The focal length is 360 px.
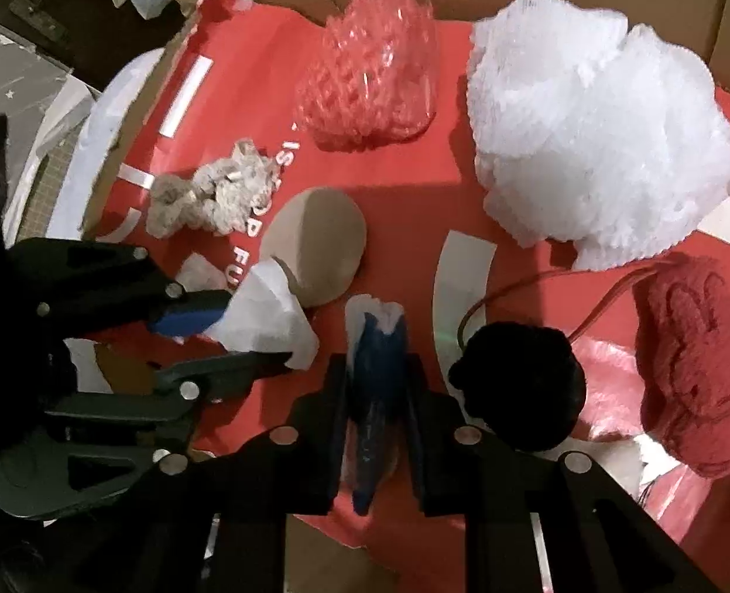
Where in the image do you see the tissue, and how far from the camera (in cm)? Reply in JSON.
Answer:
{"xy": [270, 316], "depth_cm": 13.7}

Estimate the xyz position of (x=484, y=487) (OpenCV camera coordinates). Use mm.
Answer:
(23, 39, 62)

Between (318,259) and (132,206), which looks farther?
(132,206)

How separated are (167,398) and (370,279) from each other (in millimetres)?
91

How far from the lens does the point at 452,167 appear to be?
13.9 cm

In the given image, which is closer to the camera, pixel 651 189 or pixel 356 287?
pixel 651 189

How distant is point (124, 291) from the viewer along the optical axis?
12.6 centimetres

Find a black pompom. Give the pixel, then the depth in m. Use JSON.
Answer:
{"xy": [521, 386], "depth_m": 0.088}

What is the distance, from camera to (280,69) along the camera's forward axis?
19.2 centimetres

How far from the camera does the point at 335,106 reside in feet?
0.403

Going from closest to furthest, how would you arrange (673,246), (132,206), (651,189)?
(651,189), (673,246), (132,206)

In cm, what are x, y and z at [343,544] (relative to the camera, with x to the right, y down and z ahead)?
(-0.9, 10.2, 12.3)

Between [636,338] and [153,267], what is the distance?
0.642 feet

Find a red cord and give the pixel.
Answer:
[513,285]

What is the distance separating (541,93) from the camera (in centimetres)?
7.2

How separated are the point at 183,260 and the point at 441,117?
16.2cm

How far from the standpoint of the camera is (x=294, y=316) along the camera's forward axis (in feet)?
0.444

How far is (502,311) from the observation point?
0.400 ft

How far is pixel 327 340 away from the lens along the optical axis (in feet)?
0.490

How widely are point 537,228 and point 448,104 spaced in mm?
84
